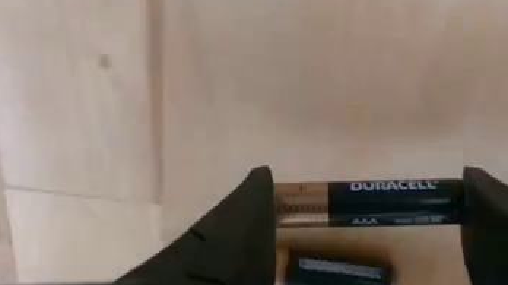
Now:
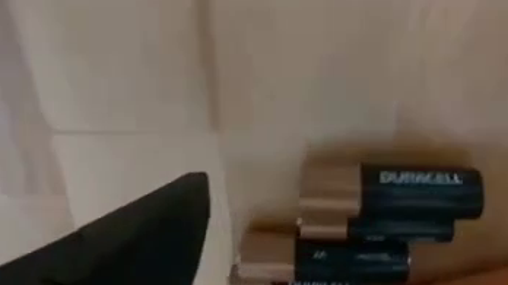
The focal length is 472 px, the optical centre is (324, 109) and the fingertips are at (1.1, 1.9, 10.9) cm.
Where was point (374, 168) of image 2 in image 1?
[301, 255]
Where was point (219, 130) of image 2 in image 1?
[161, 203]
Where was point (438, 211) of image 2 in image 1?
out of view
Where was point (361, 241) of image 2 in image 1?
out of view
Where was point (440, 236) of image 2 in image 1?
out of view
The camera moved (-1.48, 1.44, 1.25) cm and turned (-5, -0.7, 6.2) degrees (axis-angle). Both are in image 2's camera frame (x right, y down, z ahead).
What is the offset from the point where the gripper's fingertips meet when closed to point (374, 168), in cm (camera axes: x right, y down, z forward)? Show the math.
Match in image 1: (301, 255)
Lens distortion: small
Corrected for the turn = (301, 255) rotated by (5, 0.7, -6.2) degrees = (321, 212)
Parallax in x = 321 - 374 = -53 px
Pixels from centre = 321 - 324 = -3 px
Depth = (focal length × move right - pixels from centre × move ahead) / parallax = (472 × (-1.48) - (-3) × 1.25) / (-53) = (-698.56 - (-3.75)) / (-53) = -694.81 / (-53) = 13.1 cm
Right of the camera = (x - centre x) × depth / focal length = (374 - 324) × 13.1 / 472 = 1.4 cm
Down from the camera = (y - centre y) × depth / focal length = (168 - 109) × 13.1 / 472 = 1.6 cm
From the fingertips = (right, down, depth) - fingertips = (1.4, 1.6, 13.1) - (1.1, 1.9, 10.9) = (0.3, -0.3, 2.2) cm
If I closed now, would that point be between the fingertips? no
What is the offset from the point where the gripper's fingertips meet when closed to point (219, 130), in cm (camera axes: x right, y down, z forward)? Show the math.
Match in image 1: (161, 203)
Lens distortion: small
Corrected for the turn = (161, 203) rotated by (5, 0.7, -6.2) degrees = (178, 177)
Parallax in y = 177 - 130 = 47 px
Pixels from centre = 177 - 109 = 68 px
Depth = (focal length × move down - pixels from centre × move ahead) / parallax = (472 × 1.44 - 68 × 1.25) / 47 = (679.68 - 85) / 47 = 594.68 / 47 = 12.7 cm
Right of the camera = (x - centre x) × depth / focal length = (219 - 324) × 12.7 / 472 = -2.8 cm
Down from the camera = (y - centre y) × depth / focal length = (130 - 109) × 12.7 / 472 = 0.6 cm
From the fingertips = (right, down, depth) - fingertips = (-2.8, 0.6, 12.7) - (1.1, 1.9, 10.9) = (-3.9, -1.3, 1.8) cm
If I closed now, would that point be between the fingertips? no
